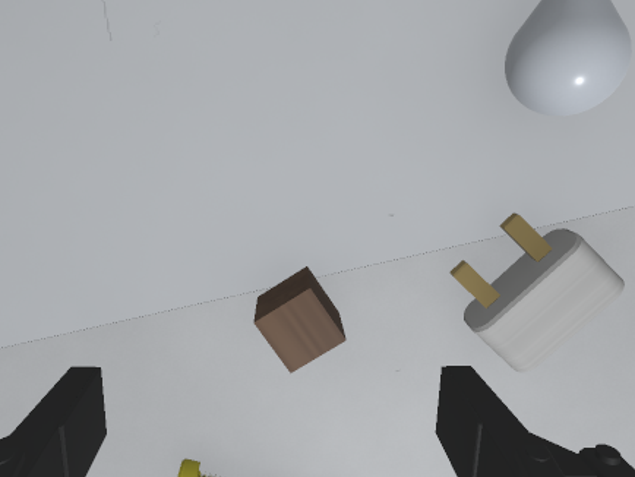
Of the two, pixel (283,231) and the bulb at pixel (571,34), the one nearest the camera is the bulb at pixel (571,34).
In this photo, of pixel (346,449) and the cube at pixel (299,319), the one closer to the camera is the cube at pixel (299,319).
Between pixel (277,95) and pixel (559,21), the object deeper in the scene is pixel (277,95).
